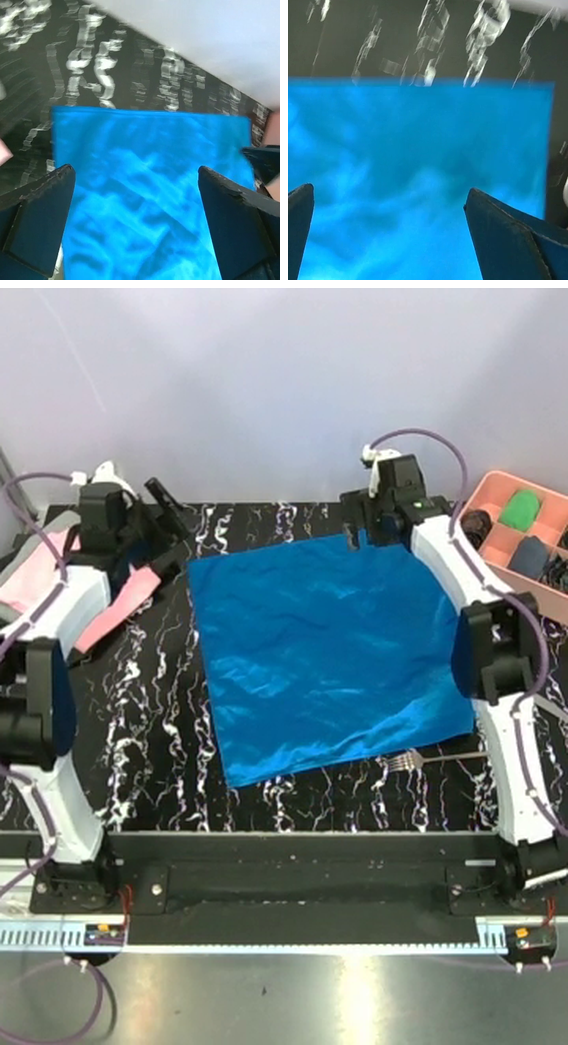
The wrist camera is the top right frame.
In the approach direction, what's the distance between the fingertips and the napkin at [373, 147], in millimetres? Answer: I'd say 64 mm.
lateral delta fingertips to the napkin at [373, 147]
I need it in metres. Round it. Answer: For the napkin at [373, 147]: 0.01 m to the left.
